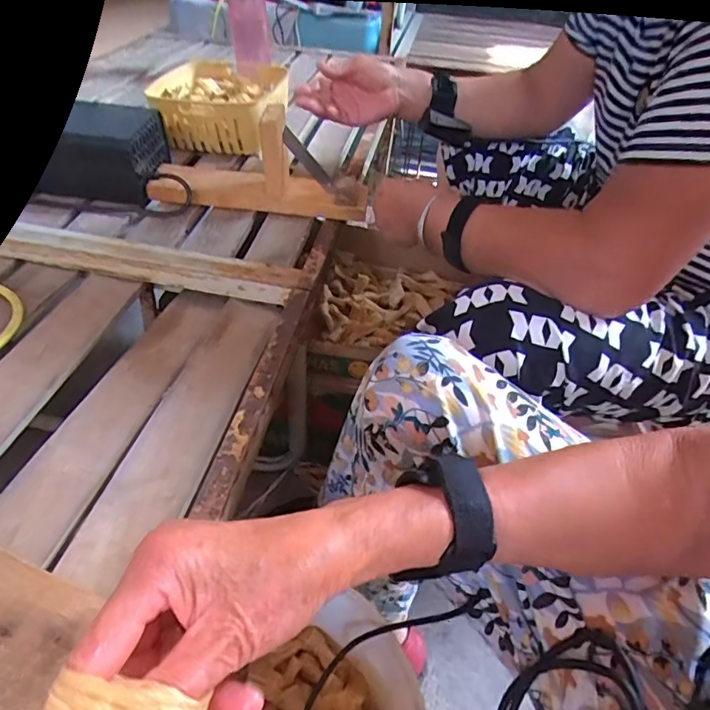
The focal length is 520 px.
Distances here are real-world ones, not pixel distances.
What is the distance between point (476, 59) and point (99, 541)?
1393 millimetres

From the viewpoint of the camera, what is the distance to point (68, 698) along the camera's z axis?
18.5cm

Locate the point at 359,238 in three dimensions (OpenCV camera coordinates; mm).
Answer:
(8, -199, 885)

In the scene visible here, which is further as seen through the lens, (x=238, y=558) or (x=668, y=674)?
(x=668, y=674)

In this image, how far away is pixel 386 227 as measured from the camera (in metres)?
0.617

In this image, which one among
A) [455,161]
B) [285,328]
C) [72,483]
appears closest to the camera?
[72,483]

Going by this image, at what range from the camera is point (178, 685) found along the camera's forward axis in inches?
7.50

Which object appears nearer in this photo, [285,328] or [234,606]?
[234,606]

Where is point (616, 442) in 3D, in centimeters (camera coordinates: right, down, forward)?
(14.5, 4.9, 28.6)

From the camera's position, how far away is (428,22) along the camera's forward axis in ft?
5.032

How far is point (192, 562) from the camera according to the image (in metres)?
0.208

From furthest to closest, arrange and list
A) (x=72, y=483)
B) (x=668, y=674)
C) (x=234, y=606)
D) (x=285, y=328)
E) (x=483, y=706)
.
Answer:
(x=483, y=706), (x=285, y=328), (x=72, y=483), (x=668, y=674), (x=234, y=606)

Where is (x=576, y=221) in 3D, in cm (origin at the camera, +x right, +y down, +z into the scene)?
(18.6, -11.2, 43.4)

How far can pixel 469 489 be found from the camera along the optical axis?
0.251 metres

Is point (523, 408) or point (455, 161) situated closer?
point (523, 408)

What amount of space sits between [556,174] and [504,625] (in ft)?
2.114

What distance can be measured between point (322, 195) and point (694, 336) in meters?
0.435

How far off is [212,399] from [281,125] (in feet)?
1.105

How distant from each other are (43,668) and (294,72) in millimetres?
1178

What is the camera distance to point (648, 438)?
285 mm

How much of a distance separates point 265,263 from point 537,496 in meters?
0.420

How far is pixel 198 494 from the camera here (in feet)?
1.209

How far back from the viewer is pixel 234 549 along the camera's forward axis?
0.704 ft
